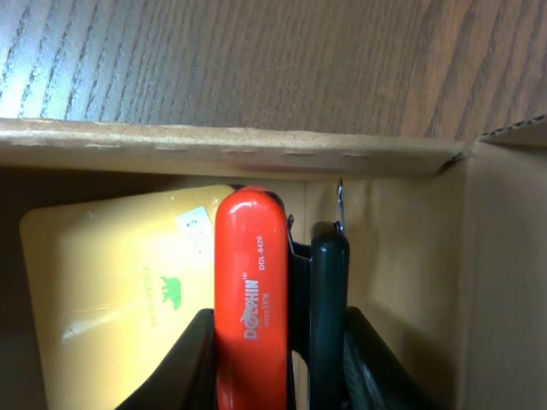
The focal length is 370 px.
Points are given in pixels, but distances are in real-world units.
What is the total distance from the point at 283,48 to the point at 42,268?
13.0cm

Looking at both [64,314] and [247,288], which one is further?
[64,314]

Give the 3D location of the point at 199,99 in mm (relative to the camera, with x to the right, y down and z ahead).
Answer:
(-31, -44, 154)

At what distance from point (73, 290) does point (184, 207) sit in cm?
5.2

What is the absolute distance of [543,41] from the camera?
183mm

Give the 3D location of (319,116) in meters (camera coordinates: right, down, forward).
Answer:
(0.021, -0.039, 0.164)

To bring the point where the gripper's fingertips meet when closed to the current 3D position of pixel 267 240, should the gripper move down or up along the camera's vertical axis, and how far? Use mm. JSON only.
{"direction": "up", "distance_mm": 27}

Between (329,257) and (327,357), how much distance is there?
0.021 m

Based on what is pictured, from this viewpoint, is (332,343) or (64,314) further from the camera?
(64,314)

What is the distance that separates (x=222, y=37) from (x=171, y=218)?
0.258 feet

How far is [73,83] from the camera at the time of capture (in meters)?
0.145

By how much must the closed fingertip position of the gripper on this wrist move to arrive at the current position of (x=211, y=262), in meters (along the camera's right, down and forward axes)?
(-0.024, -0.012, 0.051)

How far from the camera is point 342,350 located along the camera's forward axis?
0.076 m

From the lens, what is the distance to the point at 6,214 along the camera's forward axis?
0.142 meters

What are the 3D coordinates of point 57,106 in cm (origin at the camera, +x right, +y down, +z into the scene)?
(-8.5, -3.9, 14.5)

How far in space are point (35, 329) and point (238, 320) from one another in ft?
0.377

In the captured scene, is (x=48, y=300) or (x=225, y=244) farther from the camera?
(x=48, y=300)

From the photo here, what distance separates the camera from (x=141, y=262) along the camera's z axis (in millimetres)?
142

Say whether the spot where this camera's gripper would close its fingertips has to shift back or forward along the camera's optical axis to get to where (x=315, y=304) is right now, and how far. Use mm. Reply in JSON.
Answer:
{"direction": "back", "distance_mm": 20}

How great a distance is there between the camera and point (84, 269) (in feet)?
0.457

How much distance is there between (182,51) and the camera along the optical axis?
0.499 ft

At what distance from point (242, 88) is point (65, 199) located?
84 millimetres

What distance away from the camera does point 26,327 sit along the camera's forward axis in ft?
0.477

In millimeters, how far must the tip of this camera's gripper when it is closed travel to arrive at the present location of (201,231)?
62

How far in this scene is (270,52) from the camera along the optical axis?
15.9 cm
